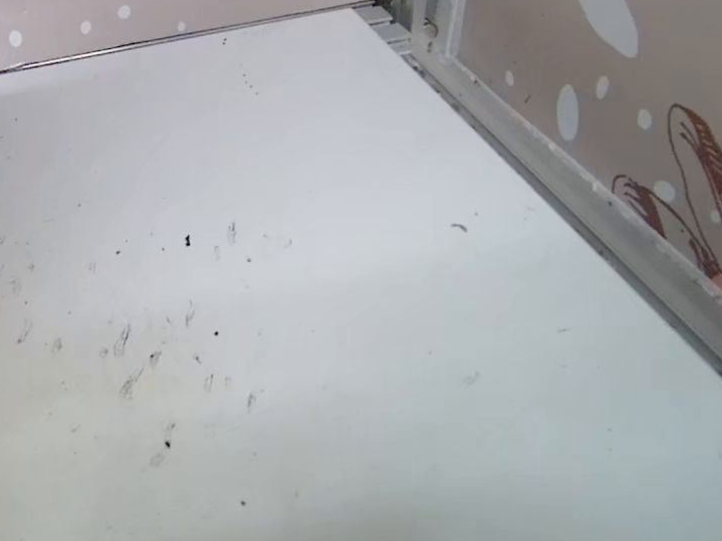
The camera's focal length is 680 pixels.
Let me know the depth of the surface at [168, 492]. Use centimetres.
About 21.4 cm from the camera.
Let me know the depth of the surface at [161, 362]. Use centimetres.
About 24.9 cm from the camera.
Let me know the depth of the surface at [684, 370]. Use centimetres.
About 27.6 cm from the camera.
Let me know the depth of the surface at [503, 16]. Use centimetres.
About 46.7 cm from the camera.
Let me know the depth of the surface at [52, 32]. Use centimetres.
About 43.1 cm from the camera.
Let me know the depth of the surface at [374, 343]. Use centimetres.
About 26.9 cm from the camera.
